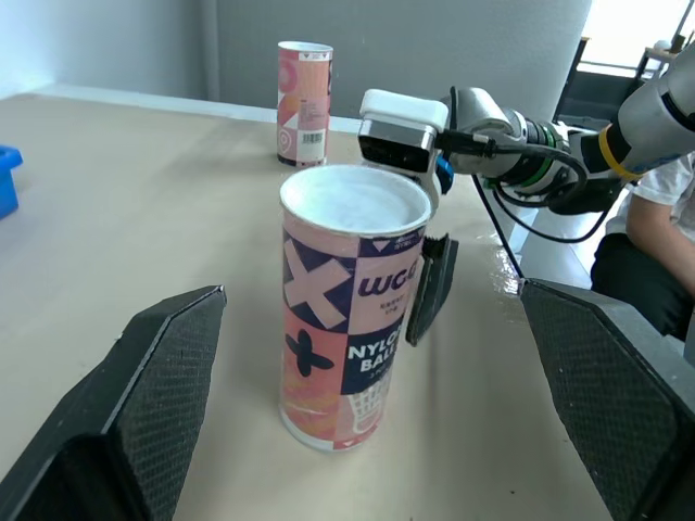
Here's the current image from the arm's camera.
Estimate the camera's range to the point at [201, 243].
about 39.7 centimetres
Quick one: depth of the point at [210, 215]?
about 44.2 centimetres
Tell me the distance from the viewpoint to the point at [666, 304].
about 88.4 centimetres
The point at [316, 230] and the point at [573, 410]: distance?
about 11.2 centimetres
